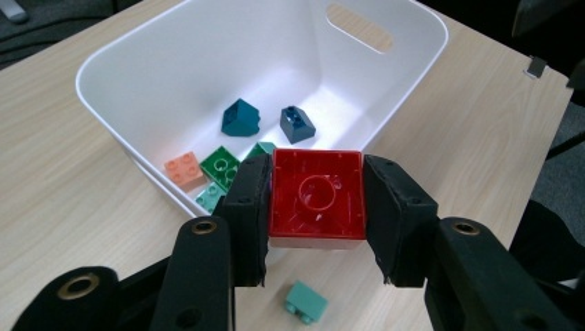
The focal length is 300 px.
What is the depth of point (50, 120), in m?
0.345
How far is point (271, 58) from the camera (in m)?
0.370
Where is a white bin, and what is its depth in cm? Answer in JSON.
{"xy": [124, 65], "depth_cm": 22.4}
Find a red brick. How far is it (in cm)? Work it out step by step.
Location: (316, 199)
Opposite edges: (317, 238), (319, 151)
Size in the image = √((319 − 317)² + (238 − 151)²) = 87 px
Real size ≈ 2.8 cm
Depth = focal length × real size ÷ size in the image = 300 × 2.8 ÷ 87 = 9.7 cm
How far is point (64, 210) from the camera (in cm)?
29.6
